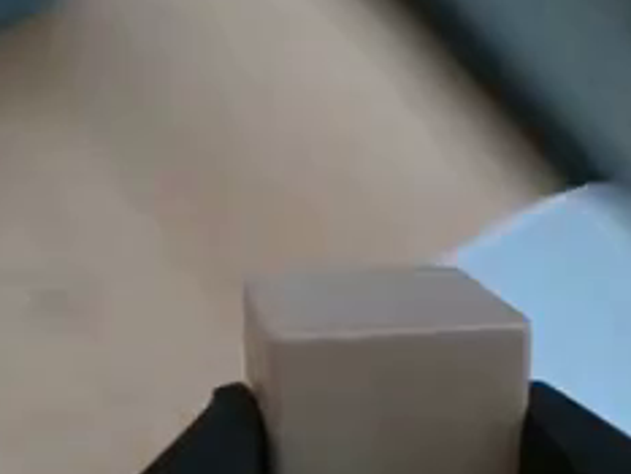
**Question:** I'd like the distance from the camera to the tan block at <385, 367>. Use a full sentence.
**Answer:** Seen from the camera, the tan block at <385, 367> lies at a depth of 89 mm.

**Question:** does the camera sit more than 1000 mm from the spot at pixel <578, 39>
**Answer:** Yes

**Question:** Looking at this photo, what's the depth of the spot at pixel <605, 377>? Use a full sentence.
**Answer:** The spot at pixel <605, 377> sits 233 mm from the camera.

**Question:** What's the camera depth reading for the spot at pixel <196, 117>? Use a full sentence.
**Answer:** In camera coordinates, the spot at pixel <196, 117> has a depth of 297 mm.

**Question:** Which is further off, the spot at pixel <556, 239> or the spot at pixel <36, 44>? Use a full sentence.
**Answer:** Of the pair the spot at pixel <556, 239> and the spot at pixel <36, 44>, the one farther out is the spot at pixel <36, 44>.

**Question:** Find the depth of the spot at pixel <626, 169>. Use a full sentence.
**Answer:** Measured from the camera, the spot at pixel <626, 169> is 1878 mm away.

**Question:** Can you estimate how far the spot at pixel <556, 239> is from the tan block at <385, 367>? Use a full sentence.
**Answer:** Measured in 3D, the distance from the tan block at <385, 367> to the spot at pixel <556, 239> is 152 mm.

**Question:** Find the distance between the spot at pixel <120, 120> and the camera. Use a full sentence.
**Answer:** In this image, the depth of the spot at pixel <120, 120> is roughly 282 mm.

